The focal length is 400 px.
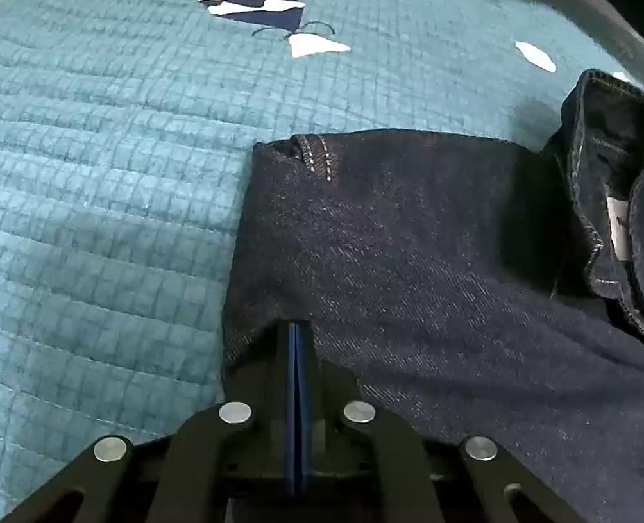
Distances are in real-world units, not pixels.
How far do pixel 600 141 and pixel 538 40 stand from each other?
0.172 m

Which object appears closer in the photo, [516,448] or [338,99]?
[516,448]

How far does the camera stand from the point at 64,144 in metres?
0.128

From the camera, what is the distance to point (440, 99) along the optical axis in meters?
0.200

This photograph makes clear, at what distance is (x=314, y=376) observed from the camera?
3.65 inches

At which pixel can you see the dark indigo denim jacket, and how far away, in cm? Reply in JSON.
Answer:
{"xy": [417, 262], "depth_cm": 13.4}

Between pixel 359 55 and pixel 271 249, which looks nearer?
pixel 271 249

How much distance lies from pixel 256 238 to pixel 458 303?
72 millimetres

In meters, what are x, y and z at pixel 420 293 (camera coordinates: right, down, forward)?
(0.033, 0.011, 0.129)

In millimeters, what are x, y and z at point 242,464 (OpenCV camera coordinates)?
(-15, 40, 68)

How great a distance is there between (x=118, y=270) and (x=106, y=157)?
0.048m

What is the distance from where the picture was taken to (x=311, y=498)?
0.220ft

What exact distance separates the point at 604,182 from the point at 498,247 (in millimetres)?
127

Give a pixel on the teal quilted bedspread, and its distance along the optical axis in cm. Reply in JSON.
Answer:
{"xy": [31, 209], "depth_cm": 11.4}

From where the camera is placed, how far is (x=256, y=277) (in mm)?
122

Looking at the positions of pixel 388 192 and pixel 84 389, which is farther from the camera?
pixel 388 192

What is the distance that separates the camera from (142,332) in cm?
11.0

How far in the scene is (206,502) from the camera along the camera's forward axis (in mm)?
54

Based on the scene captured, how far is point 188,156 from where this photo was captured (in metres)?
0.140
